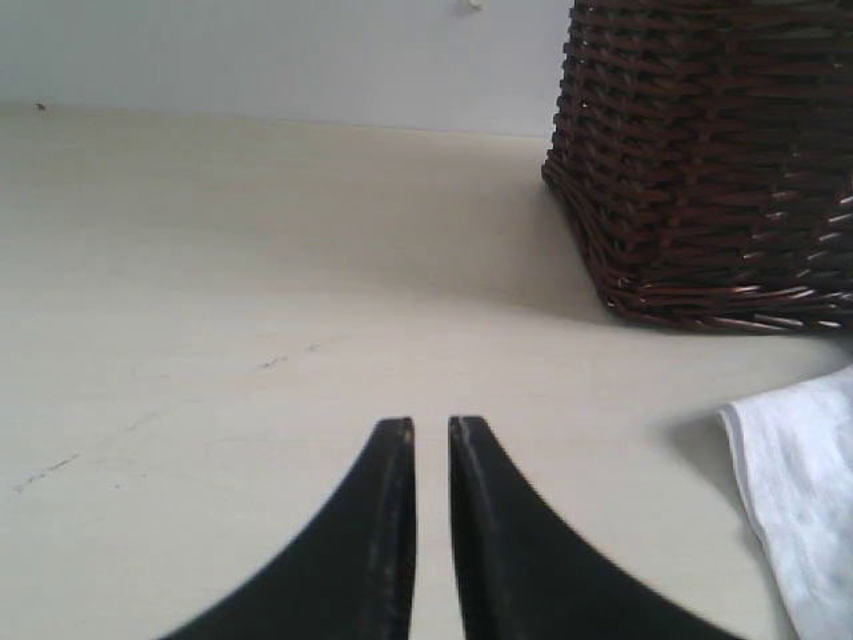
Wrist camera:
The gripper's remaining advance to be level with the basket @ [707, 160] is 250 millimetres.
Along the gripper's pointing direction, the T-shirt @ [800, 494] lies ahead of the fingertips by 154 millimetres.
To center the T-shirt @ [800, 494] on the tool axis, the gripper moves 173 millimetres right and 125 millimetres down.
For a straight-on approach to the basket @ [707, 160], shift the end effector 148 millimetres right and 13 millimetres up.
